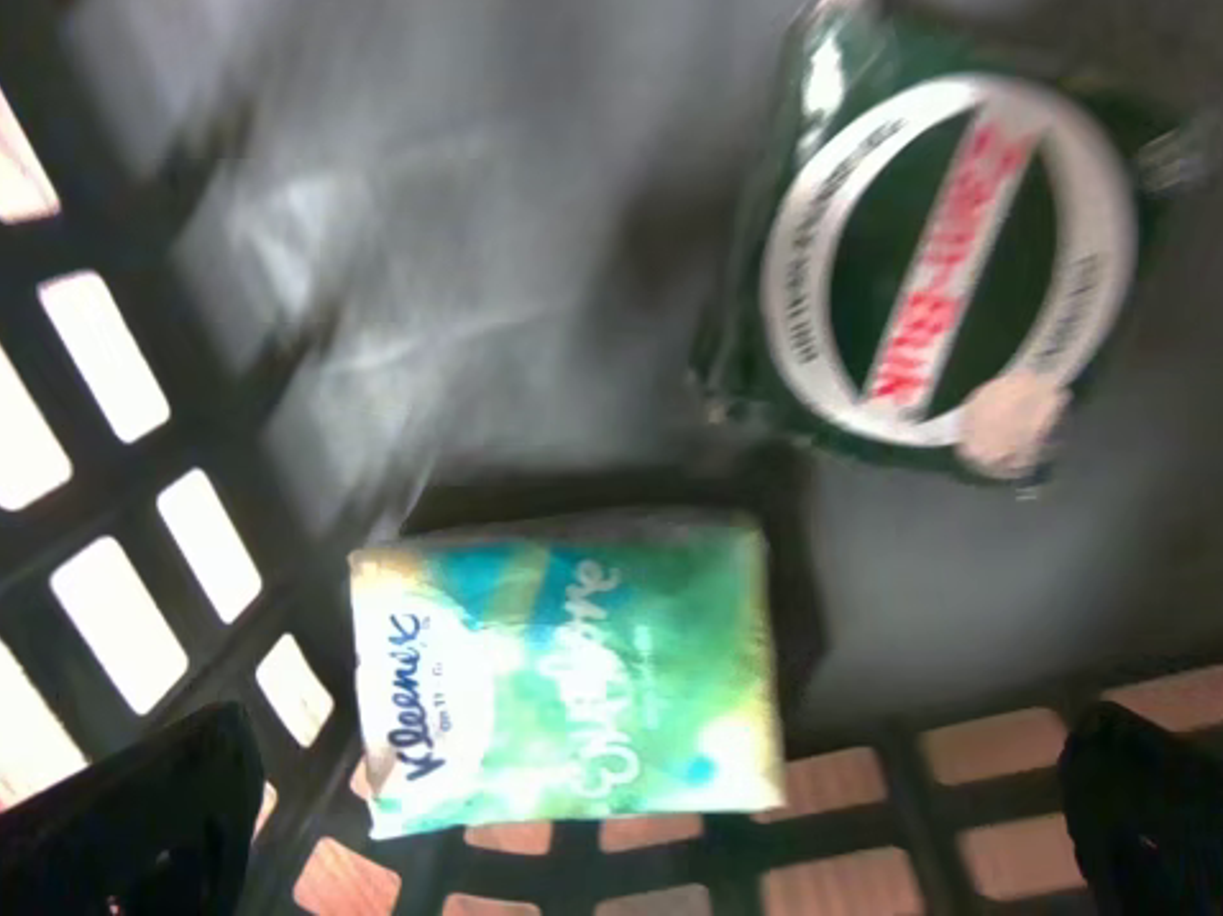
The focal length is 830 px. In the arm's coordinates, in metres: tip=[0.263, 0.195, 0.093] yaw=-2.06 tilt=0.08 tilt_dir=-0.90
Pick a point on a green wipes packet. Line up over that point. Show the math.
Green wipes packet: at (564, 651)
Going straight down, the gripper lands at: (638, 547)
Error right in the image ≈ -0.013 m
Error up in the image ≈ -0.016 m
Image right, in the arm's axes = (cos(yaw), sin(yaw)) = (cos(-2.06), sin(-2.06)) = (-0.470, -0.883)
Image up, in the arm's axes = (-sin(yaw), cos(yaw)) = (0.883, -0.470)
Move = error right × image right + error up × image up = -0.013 × (-0.470, -0.883) + (-0.016) × (0.883, -0.470) = (-0.008, 0.019) m
New position = tip + move = (0.263, 0.195) + (-0.008, 0.019) = (0.255, 0.214) m
Distance to move = √((-0.008)² + 0.019²) = 0.021 m
Already lined up (within 0.02 m)? 0.021 ≥ 0.02, so no
